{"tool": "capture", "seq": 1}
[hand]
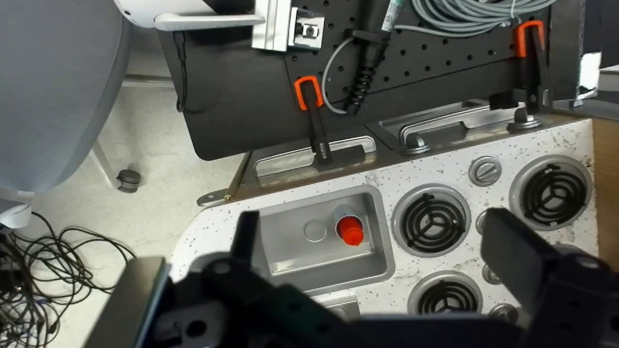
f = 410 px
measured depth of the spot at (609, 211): 67.2 cm
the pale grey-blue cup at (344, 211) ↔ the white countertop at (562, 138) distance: 37.6 cm
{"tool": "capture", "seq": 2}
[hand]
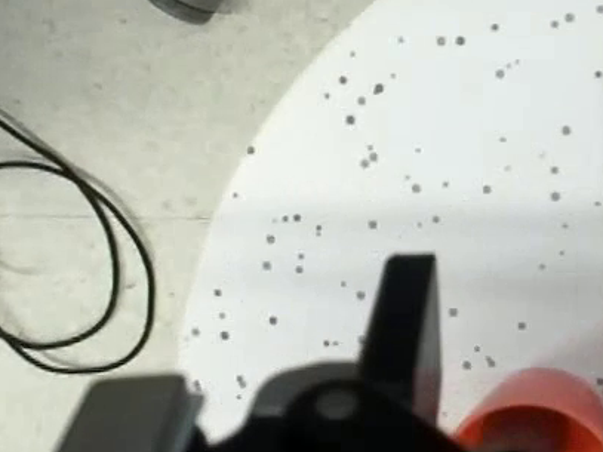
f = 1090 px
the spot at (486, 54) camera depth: 34.5 cm
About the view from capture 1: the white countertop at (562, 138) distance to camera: 67.1 cm
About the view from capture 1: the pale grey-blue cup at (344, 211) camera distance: 76.0 cm
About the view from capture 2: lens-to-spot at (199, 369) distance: 41.2 cm
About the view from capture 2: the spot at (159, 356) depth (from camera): 111.8 cm
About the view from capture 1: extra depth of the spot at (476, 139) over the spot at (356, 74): 23.7 cm
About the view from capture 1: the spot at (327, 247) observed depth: 79.5 cm
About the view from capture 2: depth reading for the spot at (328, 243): 38.2 cm
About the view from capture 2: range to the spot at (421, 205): 36.6 cm
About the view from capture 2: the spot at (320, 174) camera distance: 37.7 cm
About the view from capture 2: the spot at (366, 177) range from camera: 37.1 cm
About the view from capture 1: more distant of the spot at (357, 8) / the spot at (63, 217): the spot at (63, 217)
